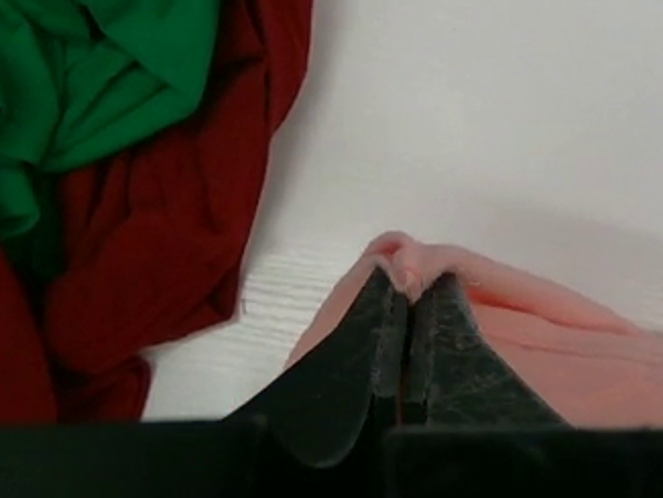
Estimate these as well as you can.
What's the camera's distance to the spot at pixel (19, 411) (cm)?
Approx. 32.2 centimeters
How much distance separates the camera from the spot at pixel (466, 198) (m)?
Approx. 0.351 meters
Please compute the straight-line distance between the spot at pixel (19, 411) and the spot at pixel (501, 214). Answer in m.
Approx. 0.207 meters
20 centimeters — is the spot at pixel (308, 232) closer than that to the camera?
No
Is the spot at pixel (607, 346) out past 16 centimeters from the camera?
Yes
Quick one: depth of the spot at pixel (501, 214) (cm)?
Approx. 34.8 centimeters
